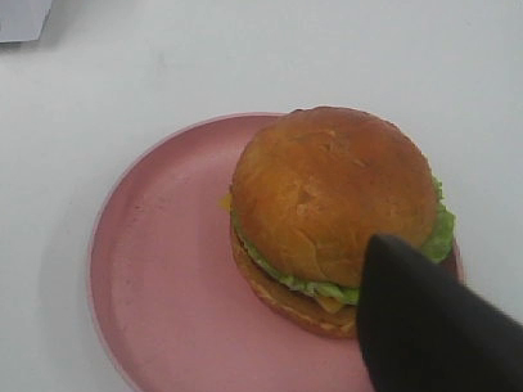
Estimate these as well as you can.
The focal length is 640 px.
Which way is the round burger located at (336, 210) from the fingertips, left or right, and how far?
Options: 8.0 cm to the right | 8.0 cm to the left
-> 8.0 cm to the right
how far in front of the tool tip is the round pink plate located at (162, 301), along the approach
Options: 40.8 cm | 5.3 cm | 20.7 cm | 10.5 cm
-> 20.7 cm
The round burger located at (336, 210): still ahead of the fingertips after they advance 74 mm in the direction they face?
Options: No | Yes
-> Yes
